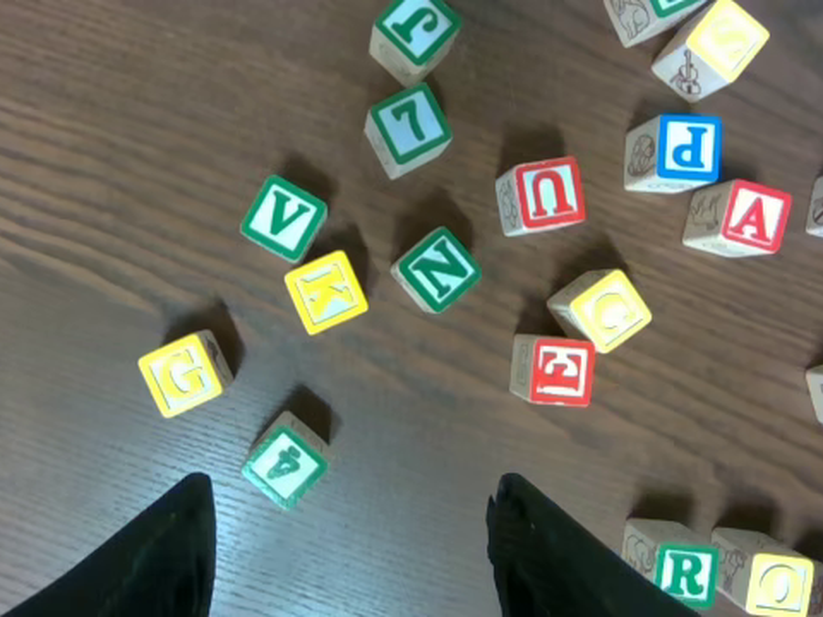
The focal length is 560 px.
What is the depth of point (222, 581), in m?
0.284
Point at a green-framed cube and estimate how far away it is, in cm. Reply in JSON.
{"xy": [285, 216], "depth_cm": 25.1}
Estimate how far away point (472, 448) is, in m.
0.287
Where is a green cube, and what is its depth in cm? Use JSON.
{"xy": [407, 129], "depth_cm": 25.2}
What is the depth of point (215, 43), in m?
0.278
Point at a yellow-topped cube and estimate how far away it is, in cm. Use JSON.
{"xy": [186, 371], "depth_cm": 25.1}
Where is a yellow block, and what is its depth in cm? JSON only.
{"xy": [323, 285], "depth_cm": 25.2}
